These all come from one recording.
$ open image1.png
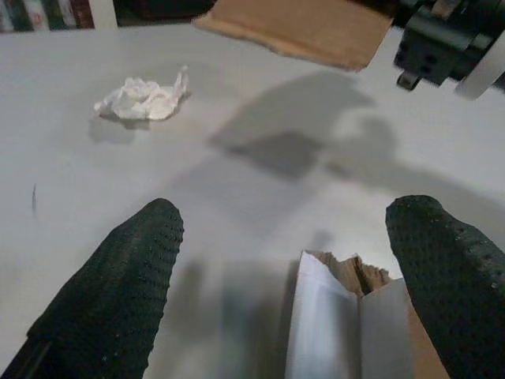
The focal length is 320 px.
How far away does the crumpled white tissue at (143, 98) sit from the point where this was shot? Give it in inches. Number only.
14.2
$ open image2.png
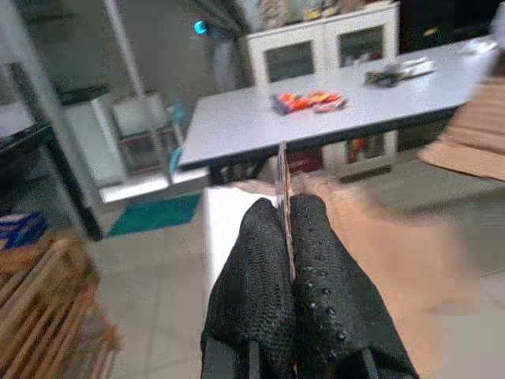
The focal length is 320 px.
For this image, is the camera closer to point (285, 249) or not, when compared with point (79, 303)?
yes
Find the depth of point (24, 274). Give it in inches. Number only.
32.2
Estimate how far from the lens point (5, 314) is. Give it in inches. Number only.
27.0
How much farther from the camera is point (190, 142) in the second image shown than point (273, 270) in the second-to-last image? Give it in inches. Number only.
19.2
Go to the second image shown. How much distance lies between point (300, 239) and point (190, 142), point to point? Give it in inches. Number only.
25.7
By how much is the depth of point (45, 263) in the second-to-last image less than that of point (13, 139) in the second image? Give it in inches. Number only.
40.5
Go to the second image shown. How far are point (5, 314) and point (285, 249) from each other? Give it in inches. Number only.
34.0
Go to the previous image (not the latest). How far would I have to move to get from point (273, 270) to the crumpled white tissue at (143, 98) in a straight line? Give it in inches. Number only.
10.1
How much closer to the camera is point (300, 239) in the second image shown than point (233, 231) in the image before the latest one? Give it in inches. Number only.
6.2
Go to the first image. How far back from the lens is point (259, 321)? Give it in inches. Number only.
7.2
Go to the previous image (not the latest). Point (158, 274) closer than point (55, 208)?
yes
